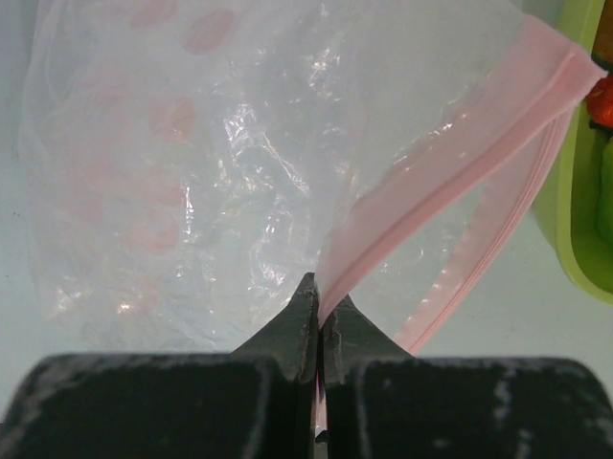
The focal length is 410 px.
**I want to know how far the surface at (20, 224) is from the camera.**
about 33.2 cm

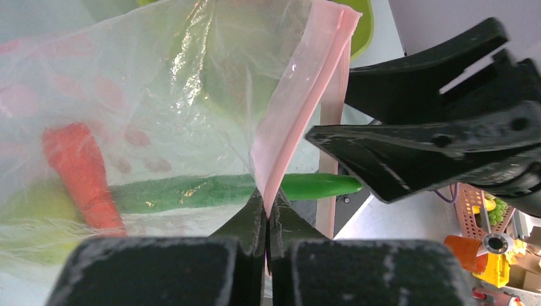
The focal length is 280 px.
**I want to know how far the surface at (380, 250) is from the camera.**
about 3.4 cm

